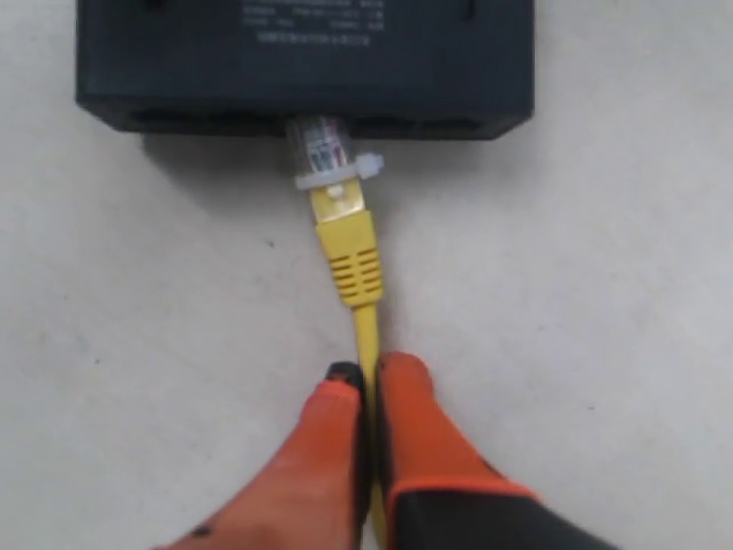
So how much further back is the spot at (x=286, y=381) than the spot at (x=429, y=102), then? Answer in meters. approx. 0.034 m
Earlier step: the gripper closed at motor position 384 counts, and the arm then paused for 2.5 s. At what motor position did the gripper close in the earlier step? 384 counts
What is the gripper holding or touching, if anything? A yellow cable
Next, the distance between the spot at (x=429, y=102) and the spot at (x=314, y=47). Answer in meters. approx. 0.022 m
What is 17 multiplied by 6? 102
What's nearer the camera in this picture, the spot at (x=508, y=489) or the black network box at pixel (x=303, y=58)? the spot at (x=508, y=489)
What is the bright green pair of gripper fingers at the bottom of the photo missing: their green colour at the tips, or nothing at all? The fingers are orange-red, not green
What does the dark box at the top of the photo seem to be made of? It seems to be made of hard plastic.
